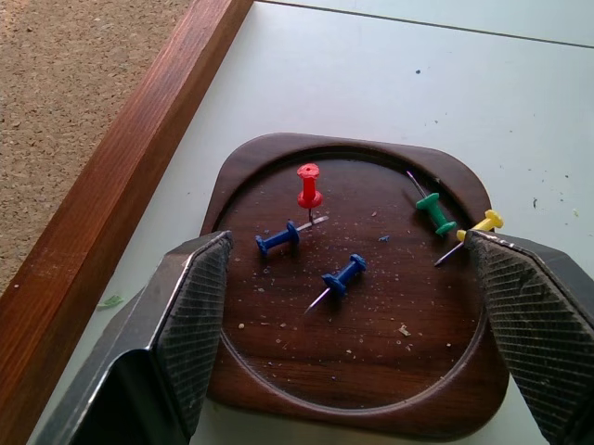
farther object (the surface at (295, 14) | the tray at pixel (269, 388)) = The surface at (295, 14).
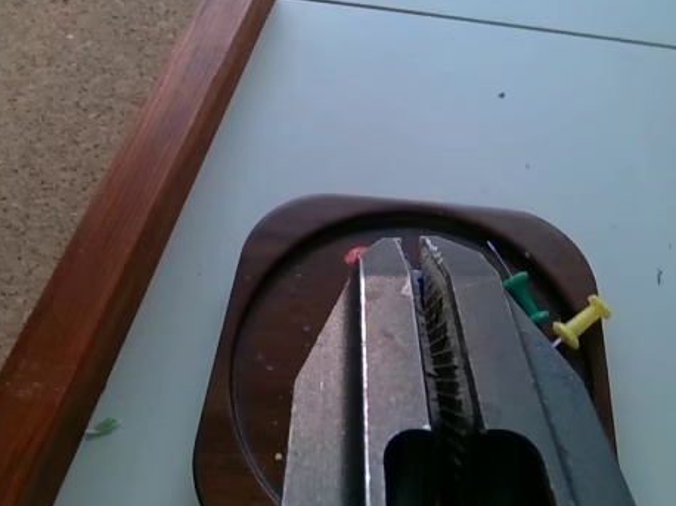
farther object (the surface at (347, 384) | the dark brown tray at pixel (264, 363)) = The dark brown tray at pixel (264, 363).
